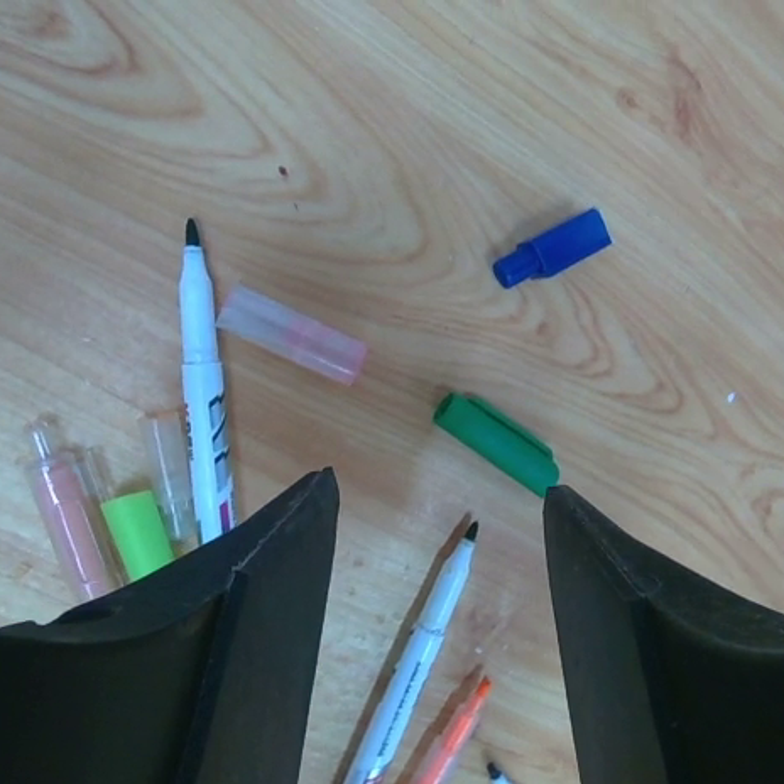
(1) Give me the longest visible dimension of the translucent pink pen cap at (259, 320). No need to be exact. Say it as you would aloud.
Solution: Four centimetres
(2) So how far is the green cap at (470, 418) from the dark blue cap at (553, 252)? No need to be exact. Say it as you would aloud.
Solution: Five centimetres
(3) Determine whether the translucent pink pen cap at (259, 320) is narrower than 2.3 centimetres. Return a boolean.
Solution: True
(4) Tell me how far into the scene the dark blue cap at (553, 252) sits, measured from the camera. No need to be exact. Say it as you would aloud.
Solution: Nineteen centimetres
